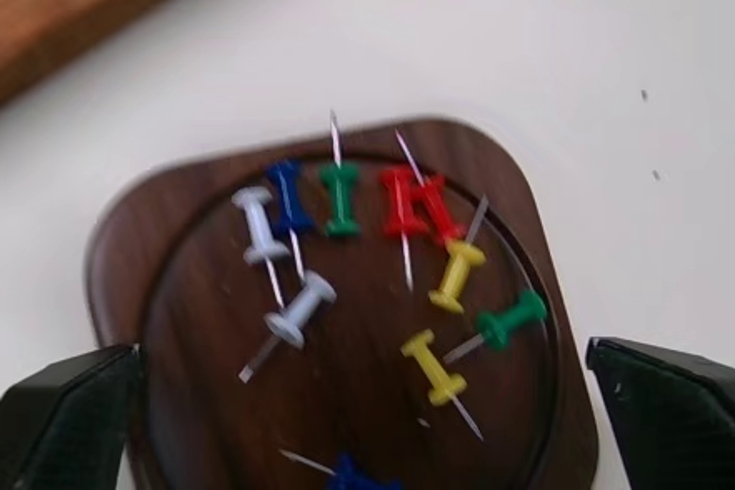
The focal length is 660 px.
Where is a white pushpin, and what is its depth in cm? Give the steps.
Location: (252, 199)
Edges: (245, 189), (283, 305)
Size in pixels = sqrt((283 - 245)^2 + (305 - 189)^2) = 122 px
Real size ≈ 2.4 cm
Distance from the camera = focal length * real size / size in pixels = 660 * 2.4 / 122 = 13.0 cm
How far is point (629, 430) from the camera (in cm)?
9.4
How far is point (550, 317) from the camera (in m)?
0.141
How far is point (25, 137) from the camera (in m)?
0.132
